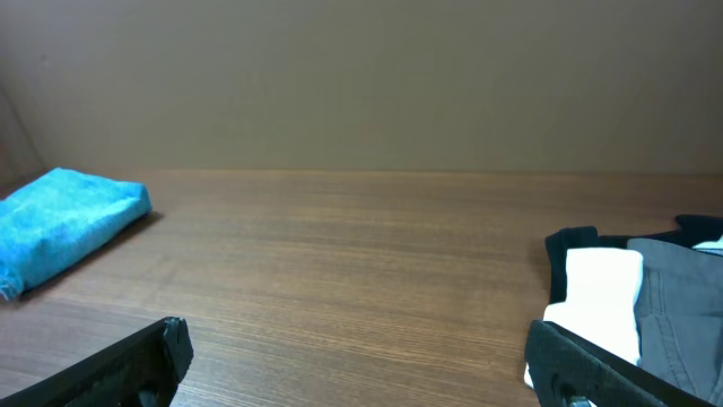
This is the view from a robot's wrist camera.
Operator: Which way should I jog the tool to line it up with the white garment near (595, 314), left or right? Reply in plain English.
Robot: For alignment with the white garment near (595, 314), the direction of travel is right.
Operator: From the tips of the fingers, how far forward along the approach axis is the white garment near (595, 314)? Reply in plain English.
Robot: Counting only the direction the gripper points, the white garment near (595, 314) is ahead of the jaw tips by 5.9 in.
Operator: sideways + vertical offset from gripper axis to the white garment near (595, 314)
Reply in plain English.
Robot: The sideways and vertical offset from the gripper's axis to the white garment near (595, 314) is 7.3 in right and 5.0 in down.
